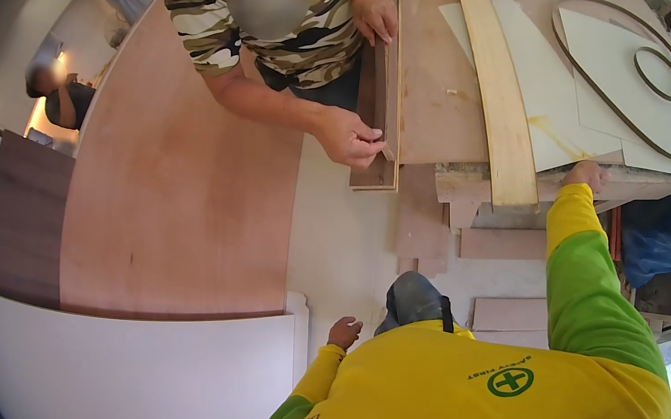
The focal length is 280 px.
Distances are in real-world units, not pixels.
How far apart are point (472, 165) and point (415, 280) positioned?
1.274 ft

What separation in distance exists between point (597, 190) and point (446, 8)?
2.292ft

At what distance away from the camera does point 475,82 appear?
1.850ft

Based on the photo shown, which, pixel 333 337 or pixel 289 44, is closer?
pixel 289 44

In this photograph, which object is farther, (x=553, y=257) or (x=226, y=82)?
(x=226, y=82)

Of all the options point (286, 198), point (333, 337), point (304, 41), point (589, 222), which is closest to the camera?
point (589, 222)

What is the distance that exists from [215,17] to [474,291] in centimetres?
143.0

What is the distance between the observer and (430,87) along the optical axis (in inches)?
24.10

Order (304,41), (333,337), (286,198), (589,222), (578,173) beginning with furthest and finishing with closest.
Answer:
(286,198) → (333,337) → (304,41) → (578,173) → (589,222)

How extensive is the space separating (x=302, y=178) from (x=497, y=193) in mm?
1404

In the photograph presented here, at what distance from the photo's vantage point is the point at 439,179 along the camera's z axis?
0.577m

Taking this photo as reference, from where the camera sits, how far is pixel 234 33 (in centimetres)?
44.0

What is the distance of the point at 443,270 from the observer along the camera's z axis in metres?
1.268

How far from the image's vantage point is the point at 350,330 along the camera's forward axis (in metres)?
0.685

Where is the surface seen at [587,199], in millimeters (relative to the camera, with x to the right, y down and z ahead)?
(413, -13, 322)

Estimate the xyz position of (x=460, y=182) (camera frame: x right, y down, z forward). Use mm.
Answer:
(269, -59, 558)

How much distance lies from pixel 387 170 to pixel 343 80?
38.4 cm

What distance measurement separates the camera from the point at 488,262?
1.204m

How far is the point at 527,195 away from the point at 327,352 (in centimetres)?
54.4

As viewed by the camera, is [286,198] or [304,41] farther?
[286,198]

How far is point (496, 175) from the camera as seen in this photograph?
0.485 metres

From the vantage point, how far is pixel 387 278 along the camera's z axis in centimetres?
135.8

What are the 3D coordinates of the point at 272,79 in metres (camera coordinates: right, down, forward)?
(-0.203, -0.395, 0.777)
